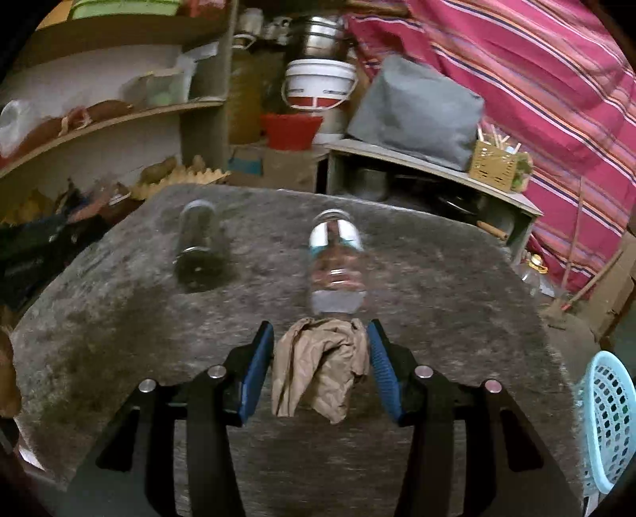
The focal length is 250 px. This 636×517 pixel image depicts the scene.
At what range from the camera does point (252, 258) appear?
0.974 feet

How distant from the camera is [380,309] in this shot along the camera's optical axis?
0.243 metres

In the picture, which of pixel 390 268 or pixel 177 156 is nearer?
pixel 390 268

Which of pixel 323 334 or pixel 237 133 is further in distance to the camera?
pixel 237 133

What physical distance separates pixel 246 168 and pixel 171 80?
414 mm

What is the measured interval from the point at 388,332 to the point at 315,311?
0.072m

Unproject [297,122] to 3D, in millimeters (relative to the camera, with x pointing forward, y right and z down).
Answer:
(708, -69, -454)

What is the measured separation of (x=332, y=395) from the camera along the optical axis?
0.310ft

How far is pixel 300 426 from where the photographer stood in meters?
0.142

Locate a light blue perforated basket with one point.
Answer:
(610, 421)

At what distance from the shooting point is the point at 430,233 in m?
0.386

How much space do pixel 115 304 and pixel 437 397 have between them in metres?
0.303

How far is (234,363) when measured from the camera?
8.1 centimetres

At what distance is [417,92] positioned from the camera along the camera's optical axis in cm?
62.4

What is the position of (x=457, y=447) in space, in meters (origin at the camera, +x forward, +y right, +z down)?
(0.122, 0.104, 0.139)

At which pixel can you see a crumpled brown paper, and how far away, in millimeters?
[318, 368], 99 millimeters

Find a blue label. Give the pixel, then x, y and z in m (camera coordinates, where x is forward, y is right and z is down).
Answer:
(336, 263), at (0.226, 0.016, 0.001)

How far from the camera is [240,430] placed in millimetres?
134

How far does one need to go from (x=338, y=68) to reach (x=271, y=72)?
0.323m

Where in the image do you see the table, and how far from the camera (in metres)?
(456, 302), 0.253 metres

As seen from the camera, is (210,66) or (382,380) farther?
(210,66)
